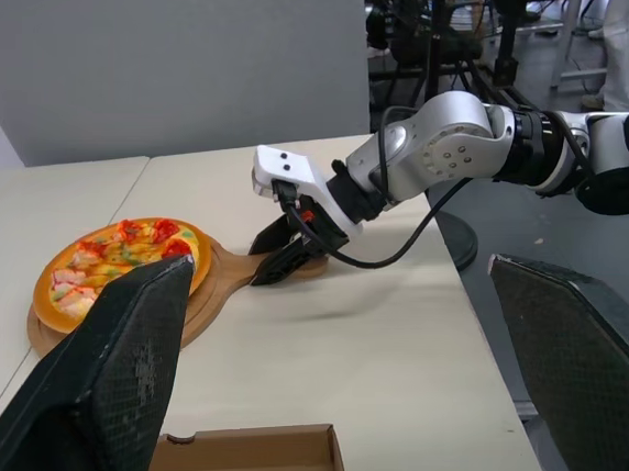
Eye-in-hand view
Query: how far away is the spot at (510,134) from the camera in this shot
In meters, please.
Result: approx. 0.324 meters
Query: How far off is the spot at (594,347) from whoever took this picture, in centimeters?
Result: approx. 6.9 centimeters
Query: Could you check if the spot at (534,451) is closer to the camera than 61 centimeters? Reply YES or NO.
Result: YES
